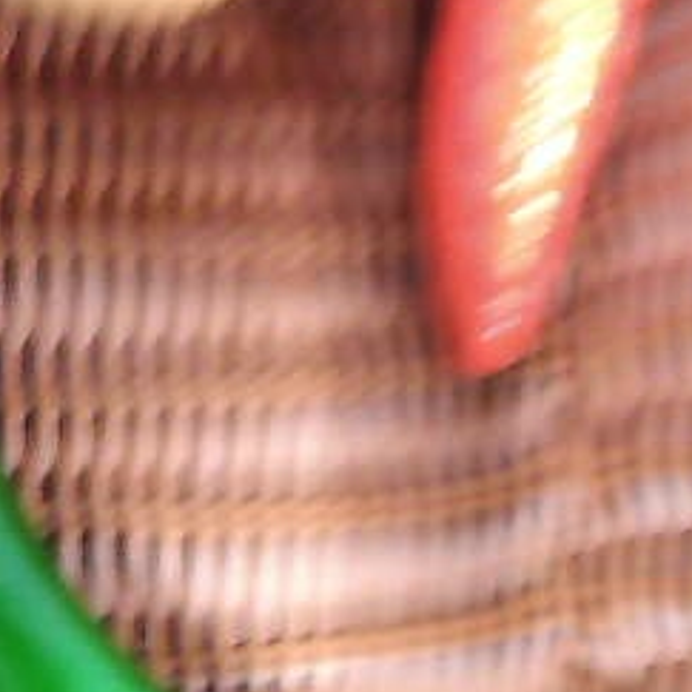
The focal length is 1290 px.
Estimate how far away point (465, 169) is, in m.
0.203
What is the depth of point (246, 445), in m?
0.215
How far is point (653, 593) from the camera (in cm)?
21.2
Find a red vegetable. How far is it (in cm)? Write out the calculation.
Location: (545, 69)
Opposite edges: (427, 61), (615, 108)
Apparent size = sqrt((615 - 427)**2 + (108 - 61)**2) = 194 px
Physical size ~ 3.0 cm
Depth = focal length * physical size / apparent size = 1290 * 3.0 / 194 = 19.9 cm
